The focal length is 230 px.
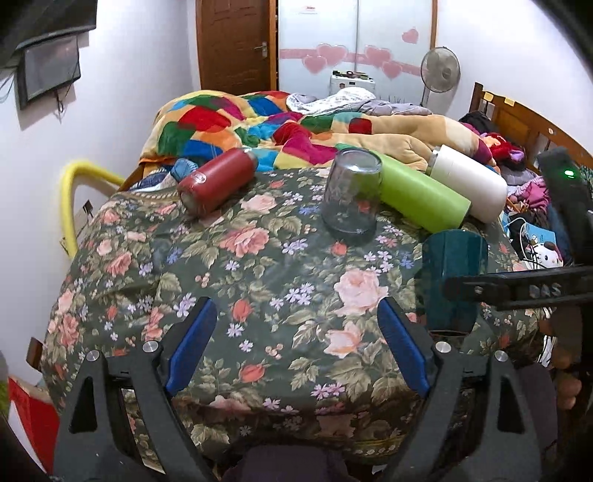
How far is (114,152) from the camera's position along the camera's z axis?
104.0 cm

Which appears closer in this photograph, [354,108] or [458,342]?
[458,342]

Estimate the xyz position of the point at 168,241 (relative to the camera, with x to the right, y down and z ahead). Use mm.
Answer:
(-186, 4, 290)

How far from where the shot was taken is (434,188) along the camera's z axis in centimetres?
23.8

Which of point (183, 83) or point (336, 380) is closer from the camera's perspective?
point (336, 380)

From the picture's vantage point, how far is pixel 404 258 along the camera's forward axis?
0.242m

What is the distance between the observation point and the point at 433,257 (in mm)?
181

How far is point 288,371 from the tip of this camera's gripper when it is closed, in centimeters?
8.3

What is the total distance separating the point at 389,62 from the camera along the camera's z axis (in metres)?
1.521

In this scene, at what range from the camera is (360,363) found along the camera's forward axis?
168 millimetres

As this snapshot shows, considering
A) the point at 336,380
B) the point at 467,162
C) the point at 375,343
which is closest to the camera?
the point at 336,380

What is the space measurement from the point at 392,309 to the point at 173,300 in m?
0.209

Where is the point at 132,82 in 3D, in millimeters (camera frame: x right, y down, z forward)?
(-1214, -1143, 1026)

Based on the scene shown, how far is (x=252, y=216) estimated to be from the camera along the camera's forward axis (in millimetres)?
294

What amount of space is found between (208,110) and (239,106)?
0.190 m

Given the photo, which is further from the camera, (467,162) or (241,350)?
(467,162)

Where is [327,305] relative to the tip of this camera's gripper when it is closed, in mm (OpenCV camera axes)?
(28, 28, 76)

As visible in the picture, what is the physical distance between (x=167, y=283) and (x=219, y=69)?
111.07 inches

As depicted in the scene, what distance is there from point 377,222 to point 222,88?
110.27 inches

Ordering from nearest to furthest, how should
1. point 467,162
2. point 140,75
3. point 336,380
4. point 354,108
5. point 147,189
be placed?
point 336,380 → point 467,162 → point 147,189 → point 354,108 → point 140,75

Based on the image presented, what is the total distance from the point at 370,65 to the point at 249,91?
1.432 metres

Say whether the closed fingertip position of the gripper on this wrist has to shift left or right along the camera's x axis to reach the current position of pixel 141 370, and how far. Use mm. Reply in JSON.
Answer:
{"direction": "left", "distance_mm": 53}

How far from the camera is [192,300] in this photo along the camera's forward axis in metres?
0.210

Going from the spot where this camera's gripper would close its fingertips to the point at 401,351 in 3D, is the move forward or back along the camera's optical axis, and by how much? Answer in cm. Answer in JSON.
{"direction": "back", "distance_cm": 4.9}

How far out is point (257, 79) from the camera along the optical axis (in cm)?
215.2

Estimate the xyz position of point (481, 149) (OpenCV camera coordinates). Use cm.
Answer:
(66.8, -32.6, 57.7)

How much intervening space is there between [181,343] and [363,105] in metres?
0.928
